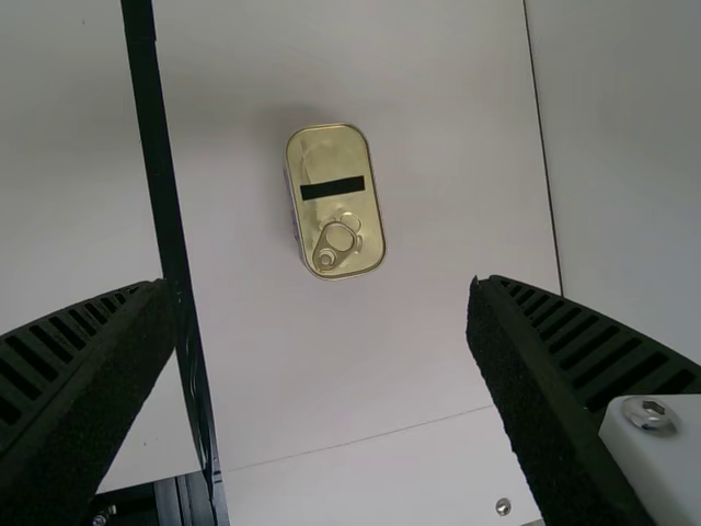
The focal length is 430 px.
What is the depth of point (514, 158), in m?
0.368
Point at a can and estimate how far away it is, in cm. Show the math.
Position in the image: (330, 175)
Edge pixels: (321, 125), (346, 276)
Span in the image = sqrt((346 - 321)**2 + (276 - 125)**2) = 153 px
Physical span ~ 10.0 cm
Distance = focal length * physical span / span in the image = 430 * 10.0 / 153 = 28.1 cm
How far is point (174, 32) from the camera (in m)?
0.305
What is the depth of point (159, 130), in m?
0.302
